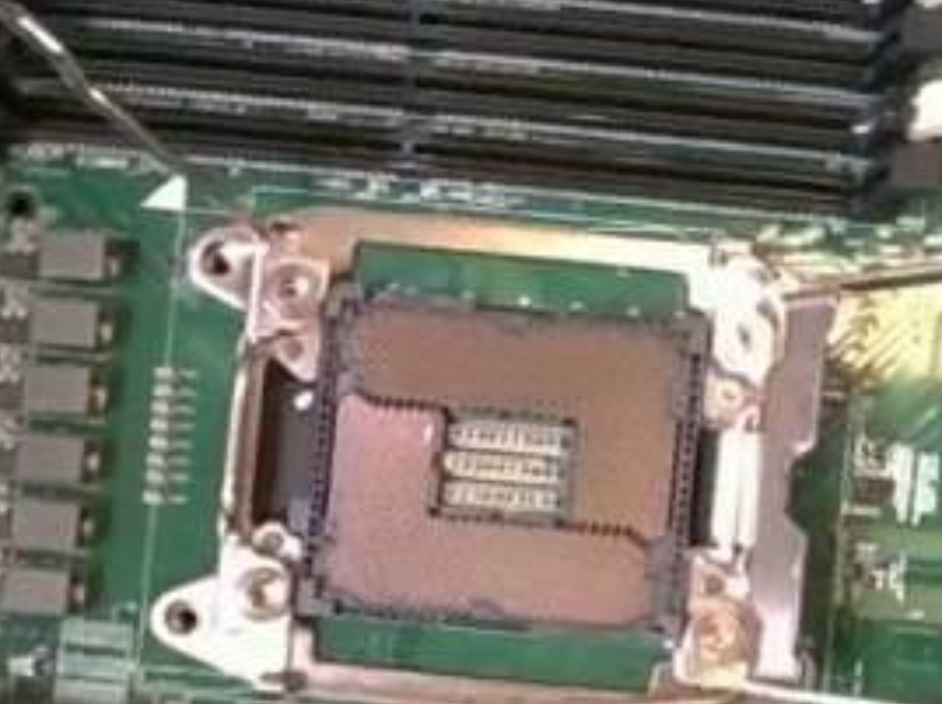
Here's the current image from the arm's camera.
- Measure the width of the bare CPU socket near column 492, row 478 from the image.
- Approx. 5.8 cm
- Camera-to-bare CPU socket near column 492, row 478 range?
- Approx. 21.7 cm
